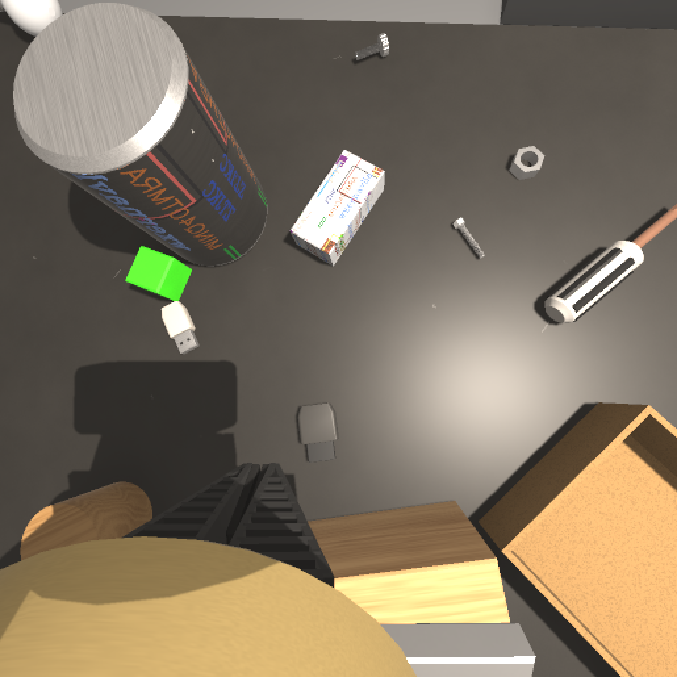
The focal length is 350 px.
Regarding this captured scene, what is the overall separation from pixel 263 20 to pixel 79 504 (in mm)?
343

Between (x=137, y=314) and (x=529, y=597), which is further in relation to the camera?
(x=137, y=314)

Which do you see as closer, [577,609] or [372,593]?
[372,593]

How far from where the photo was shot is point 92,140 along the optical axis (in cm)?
13.4

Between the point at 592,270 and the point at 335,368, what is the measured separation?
0.514 feet

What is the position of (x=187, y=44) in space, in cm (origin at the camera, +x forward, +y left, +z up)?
(27.1, 11.3, 22.1)

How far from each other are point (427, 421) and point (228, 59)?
294 millimetres

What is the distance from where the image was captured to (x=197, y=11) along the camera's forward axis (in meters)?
1.282

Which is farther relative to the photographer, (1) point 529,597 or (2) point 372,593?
(1) point 529,597

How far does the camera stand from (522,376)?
0.210 meters

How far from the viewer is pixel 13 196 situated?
267 mm

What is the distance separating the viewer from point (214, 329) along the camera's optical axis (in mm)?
235

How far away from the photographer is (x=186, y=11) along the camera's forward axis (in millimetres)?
1288

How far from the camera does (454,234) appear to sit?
0.227 meters

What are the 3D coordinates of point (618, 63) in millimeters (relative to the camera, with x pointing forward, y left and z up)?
(232, -182, 178)

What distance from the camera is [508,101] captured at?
237 mm

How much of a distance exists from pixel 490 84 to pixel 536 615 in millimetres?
327
